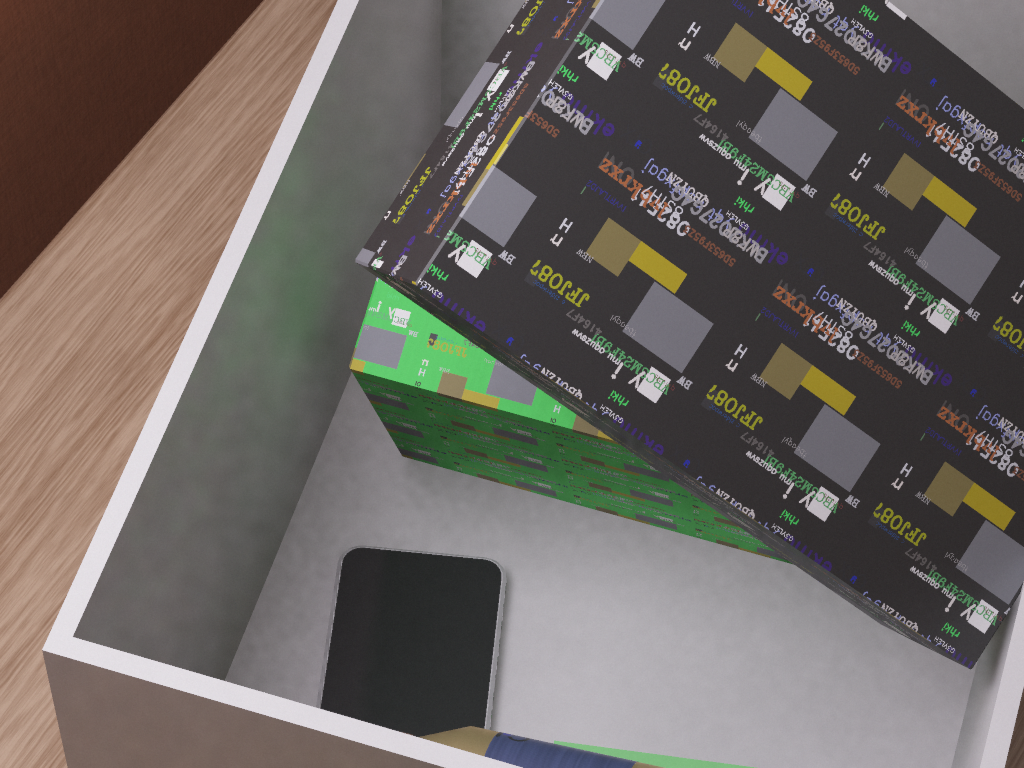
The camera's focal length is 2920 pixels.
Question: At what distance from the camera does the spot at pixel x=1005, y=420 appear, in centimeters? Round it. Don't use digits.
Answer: ninety-five centimetres

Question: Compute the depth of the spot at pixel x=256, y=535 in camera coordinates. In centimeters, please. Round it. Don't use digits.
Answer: one hundred fifteen centimetres

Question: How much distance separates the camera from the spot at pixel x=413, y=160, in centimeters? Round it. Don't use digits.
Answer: one hundred twenty-six centimetres

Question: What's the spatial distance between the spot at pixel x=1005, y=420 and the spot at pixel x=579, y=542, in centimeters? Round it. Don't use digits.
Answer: thirty centimetres

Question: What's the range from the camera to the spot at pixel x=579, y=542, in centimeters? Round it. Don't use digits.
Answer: one hundred twenty-one centimetres

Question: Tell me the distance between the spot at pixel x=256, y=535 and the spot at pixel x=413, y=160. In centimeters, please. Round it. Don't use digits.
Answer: twenty centimetres

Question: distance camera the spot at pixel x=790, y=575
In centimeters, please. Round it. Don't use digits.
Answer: one hundred twenty centimetres

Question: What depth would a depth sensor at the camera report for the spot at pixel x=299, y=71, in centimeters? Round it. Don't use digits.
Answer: one hundred thirty-five centimetres

